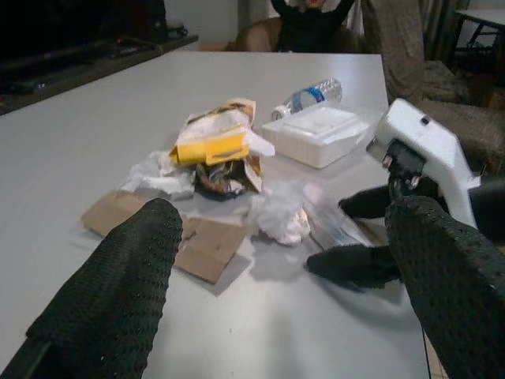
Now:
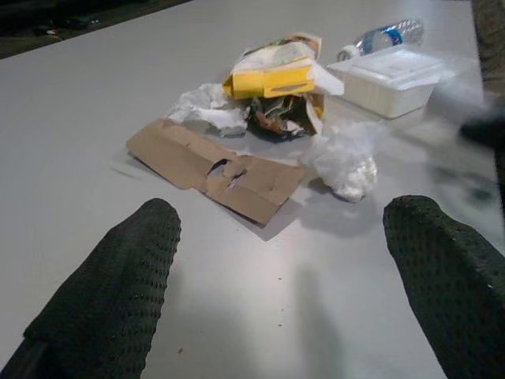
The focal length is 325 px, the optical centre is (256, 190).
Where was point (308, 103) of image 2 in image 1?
[246, 165]
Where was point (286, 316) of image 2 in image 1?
[238, 363]
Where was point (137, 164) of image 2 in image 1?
[93, 236]
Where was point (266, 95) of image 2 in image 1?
[208, 161]
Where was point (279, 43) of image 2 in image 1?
[218, 111]
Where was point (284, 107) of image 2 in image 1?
[226, 169]
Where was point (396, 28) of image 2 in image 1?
[318, 88]
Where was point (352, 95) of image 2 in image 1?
[285, 150]
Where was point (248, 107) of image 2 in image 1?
[193, 172]
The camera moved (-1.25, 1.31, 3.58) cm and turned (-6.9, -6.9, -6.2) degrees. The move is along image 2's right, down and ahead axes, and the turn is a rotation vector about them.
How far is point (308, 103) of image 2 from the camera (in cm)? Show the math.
Match in image 1: (246, 165)
Lens distortion: small
With the camera's turn undone = (246, 165) rotated by (6.9, 6.9, 6.2) degrees = (290, 126)
Parallax in y = 126 - 103 = 23 px
Pixels from centre = 126 - 190 = -64 px
Depth = (focal length × move down - pixels from centre × move ahead) / parallax = (325 × 1.31 - (-64) × 3.58) / 23 = (425.75 - (-229.12)) / 23 = 654.87 / 23 = 28.5 cm
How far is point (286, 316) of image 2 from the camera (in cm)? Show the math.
Match in image 1: (238, 363)
Lens distortion: small
With the camera's turn undone = (238, 363) rotated by (6.9, 6.9, 6.2) degrees = (262, 315)
Parallax in x = 262 - 286 = -24 px
Pixels from centre = 262 - 256 = 6 px
Depth = (focal length × move right - pixels from centre × move ahead) / parallax = (325 × (-1.25) - 6 × 3.58) / (-24) = (-406.25 - 21.48) / (-24) = -427.73 / (-24) = 17.8 cm
